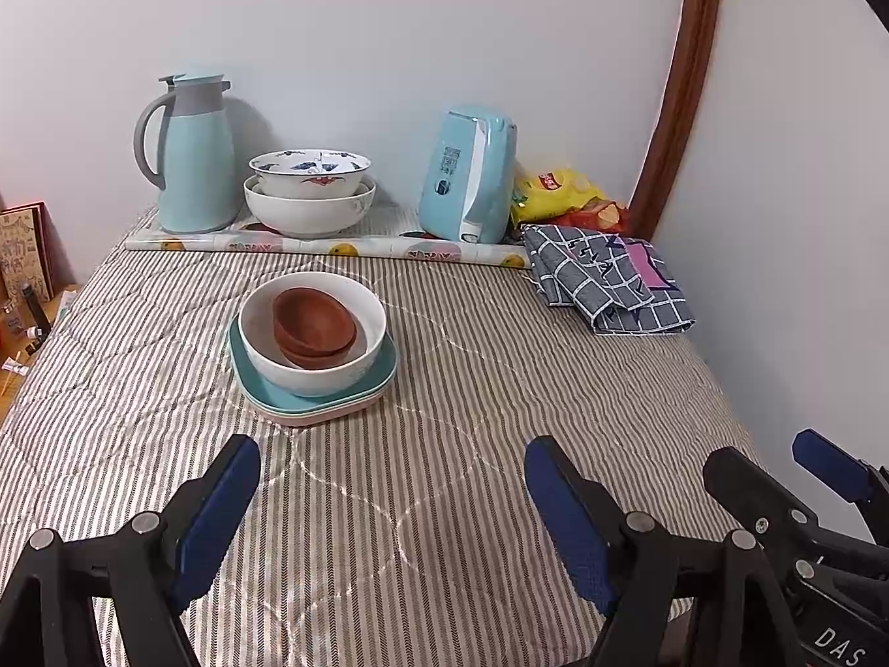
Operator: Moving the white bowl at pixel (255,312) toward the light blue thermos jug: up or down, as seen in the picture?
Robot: up
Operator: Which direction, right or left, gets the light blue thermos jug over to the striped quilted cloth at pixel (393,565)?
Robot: right
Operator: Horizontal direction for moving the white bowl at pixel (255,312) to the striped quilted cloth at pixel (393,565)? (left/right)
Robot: right
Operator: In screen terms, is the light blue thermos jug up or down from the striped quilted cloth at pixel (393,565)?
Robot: up
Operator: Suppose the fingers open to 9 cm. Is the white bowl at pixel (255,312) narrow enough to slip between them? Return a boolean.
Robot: false
